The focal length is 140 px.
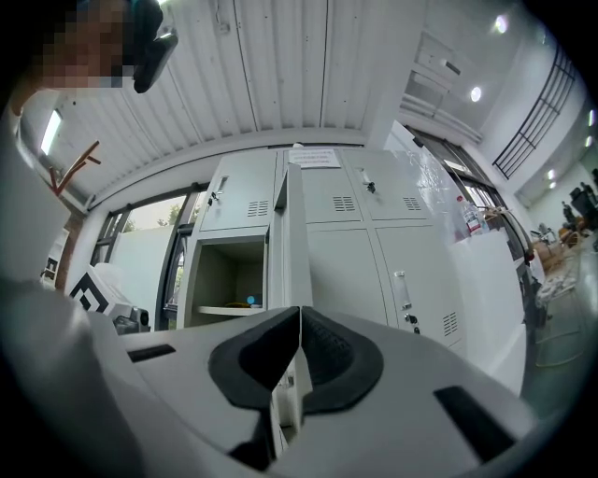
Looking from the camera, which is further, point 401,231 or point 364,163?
point 364,163

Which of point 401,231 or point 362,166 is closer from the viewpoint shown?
point 401,231

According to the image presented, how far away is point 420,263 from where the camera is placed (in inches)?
14.05

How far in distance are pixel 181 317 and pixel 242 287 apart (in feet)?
1.47

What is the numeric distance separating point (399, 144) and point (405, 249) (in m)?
2.06

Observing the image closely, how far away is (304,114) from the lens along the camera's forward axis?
1.26 metres

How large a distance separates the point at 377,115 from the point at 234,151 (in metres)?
1.57

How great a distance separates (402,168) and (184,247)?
1.95 metres

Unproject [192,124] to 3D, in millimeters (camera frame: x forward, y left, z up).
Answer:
(1125, 1256, 1304)

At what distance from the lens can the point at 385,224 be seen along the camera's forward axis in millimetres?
422

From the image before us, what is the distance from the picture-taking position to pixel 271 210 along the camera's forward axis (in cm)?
45.5

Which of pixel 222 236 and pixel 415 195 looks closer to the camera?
pixel 222 236

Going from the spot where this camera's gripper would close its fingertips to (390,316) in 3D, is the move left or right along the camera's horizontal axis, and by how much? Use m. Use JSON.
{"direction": "right", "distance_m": 0.237}

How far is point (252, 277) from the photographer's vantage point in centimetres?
76.7

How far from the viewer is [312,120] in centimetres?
133.6

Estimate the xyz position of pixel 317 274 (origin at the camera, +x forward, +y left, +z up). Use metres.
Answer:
(0.357, -0.043, -0.096)

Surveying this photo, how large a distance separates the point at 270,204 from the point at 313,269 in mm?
258

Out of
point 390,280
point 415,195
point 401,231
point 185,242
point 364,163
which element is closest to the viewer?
point 390,280

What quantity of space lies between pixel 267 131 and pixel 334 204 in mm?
1541

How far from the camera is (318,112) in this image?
1244mm

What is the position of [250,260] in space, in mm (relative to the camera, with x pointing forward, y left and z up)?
(731, 267, -130)

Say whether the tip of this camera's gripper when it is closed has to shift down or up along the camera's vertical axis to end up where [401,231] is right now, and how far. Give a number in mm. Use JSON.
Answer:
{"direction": "up", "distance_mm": 73}

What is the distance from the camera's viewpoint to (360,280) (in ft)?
1.13

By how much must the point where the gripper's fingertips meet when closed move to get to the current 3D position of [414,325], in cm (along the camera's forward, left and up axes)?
(17.2, -31.2, -18.4)

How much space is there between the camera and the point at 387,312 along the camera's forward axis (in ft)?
1.00

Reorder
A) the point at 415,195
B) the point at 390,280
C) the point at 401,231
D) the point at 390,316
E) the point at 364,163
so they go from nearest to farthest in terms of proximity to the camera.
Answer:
the point at 390,316 → the point at 390,280 → the point at 401,231 → the point at 415,195 → the point at 364,163

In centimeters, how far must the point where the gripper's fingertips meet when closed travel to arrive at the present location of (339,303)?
26.4
